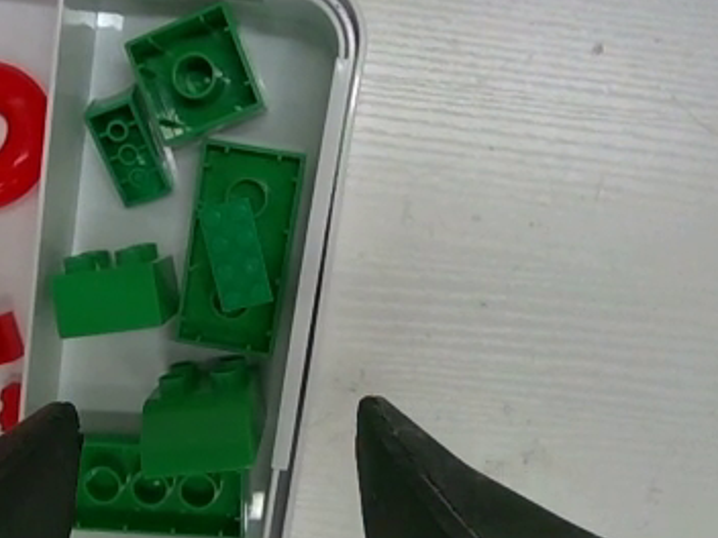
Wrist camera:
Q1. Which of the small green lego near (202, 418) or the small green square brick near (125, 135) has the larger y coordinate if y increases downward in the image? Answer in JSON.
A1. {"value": "the small green lego"}

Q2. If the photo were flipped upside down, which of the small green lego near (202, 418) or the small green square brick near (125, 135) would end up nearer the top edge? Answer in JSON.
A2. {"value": "the small green lego"}

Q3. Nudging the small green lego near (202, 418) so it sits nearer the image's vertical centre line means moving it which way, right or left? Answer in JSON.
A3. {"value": "right"}

